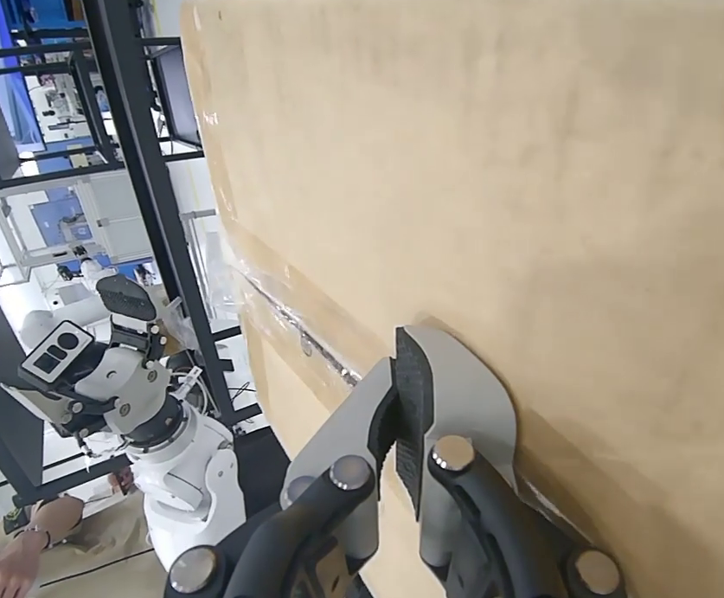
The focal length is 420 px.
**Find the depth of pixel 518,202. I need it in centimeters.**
8.1 cm

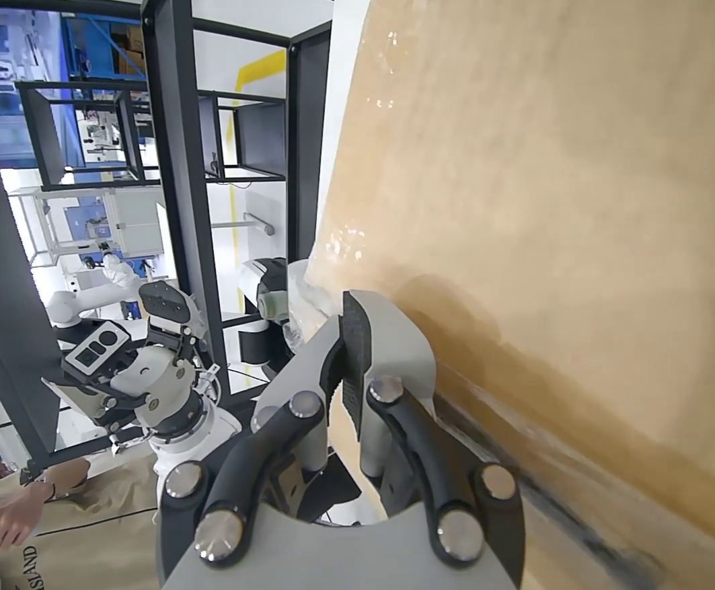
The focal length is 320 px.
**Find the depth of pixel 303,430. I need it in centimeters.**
7.8 cm

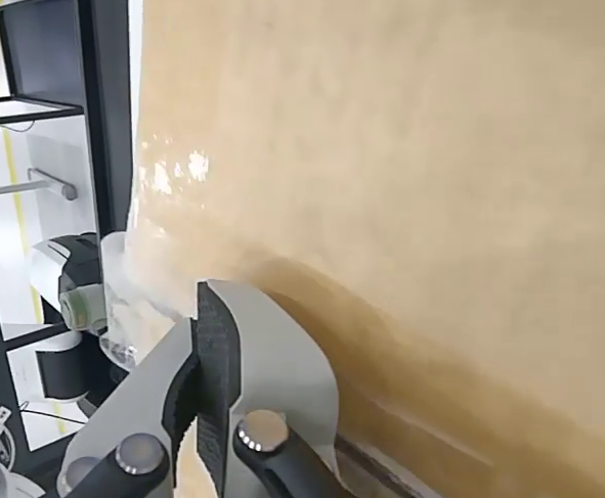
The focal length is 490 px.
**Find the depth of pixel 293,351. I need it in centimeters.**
9.5 cm

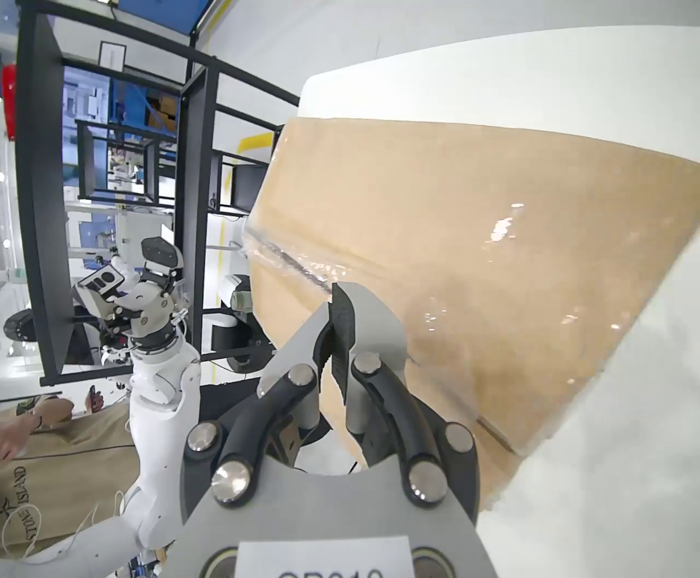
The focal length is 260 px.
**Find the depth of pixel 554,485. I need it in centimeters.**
23.8 cm

